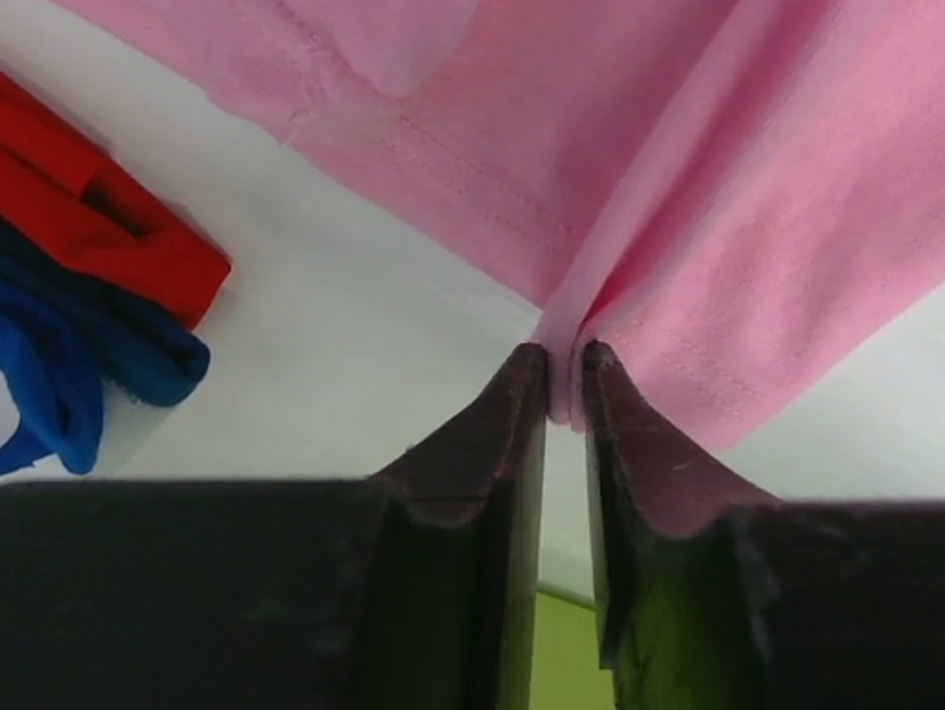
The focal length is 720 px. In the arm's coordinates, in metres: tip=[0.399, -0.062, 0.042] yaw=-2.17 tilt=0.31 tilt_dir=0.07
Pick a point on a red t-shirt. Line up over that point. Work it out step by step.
Red t-shirt: pixel (70, 203)
Going straight down, the gripper lands at: (572, 330)
Offset right in the image: about -0.110 m
Offset up in the image: about 0.025 m
Image right, in the arm's axes = (cos(yaw), sin(yaw)) = (cos(-2.17), sin(-2.17)) = (-0.564, -0.826)
Image up, in the arm's axes = (-sin(yaw), cos(yaw)) = (0.826, -0.564)
Move = offset right * image right + offset up * image up = -0.110 * (-0.564, -0.826) + 0.025 * (0.826, -0.564) = (0.083, 0.077) m
New position = tip + move = (0.399, -0.062) + (0.083, 0.077) = (0.482, 0.015) m
Distance to move = sqrt(0.083^2 + 0.077^2) = 0.113 m
Already lined up (within 0.02 m)? 0.113 >= 0.02, so no
